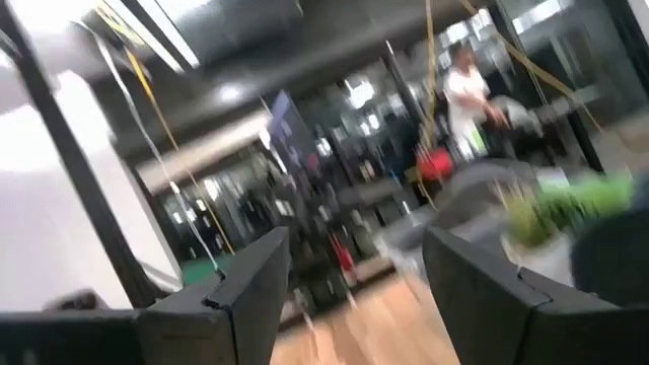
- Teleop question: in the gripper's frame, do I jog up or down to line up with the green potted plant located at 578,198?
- down
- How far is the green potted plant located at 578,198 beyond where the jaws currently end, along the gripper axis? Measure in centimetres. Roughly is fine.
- 20 cm
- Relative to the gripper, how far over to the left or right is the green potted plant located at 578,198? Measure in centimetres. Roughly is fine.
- 23 cm to the right
